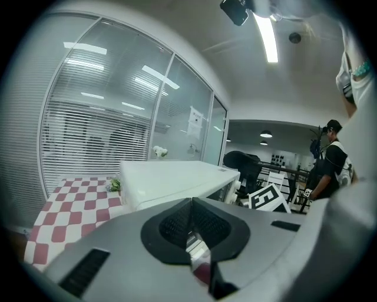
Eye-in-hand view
How far away does the spot at column 162, row 139 sit from the point where this was shot? Measure in cm. Number only.
Answer:
101.3
Give me the range from the camera to the spot at column 266, row 145. Measure in cm. Number only.
Answer:
449.4
Along the viewing direction, how far away is the spot at column 259, row 114? Measure in cm. Number only.
Answer:
184.5
Looking at this photo, is the spot at column 133, row 109 or the spot at column 202, row 100 farther from where the picture was taken?
Answer:
spot at column 202, row 100
Depth of the spot at column 230, row 172 from the viewer? Measure in cm. Number only.
Answer:
34.8
How far does the spot at column 266, row 145 sit from the spot at column 259, row 114? Measure in cm. Number only.
Answer:
410.2
Tell me how far into the scene the spot at column 157, row 154 sits, measured from the camera. Measure in cm. Number only.
Answer:
69.7
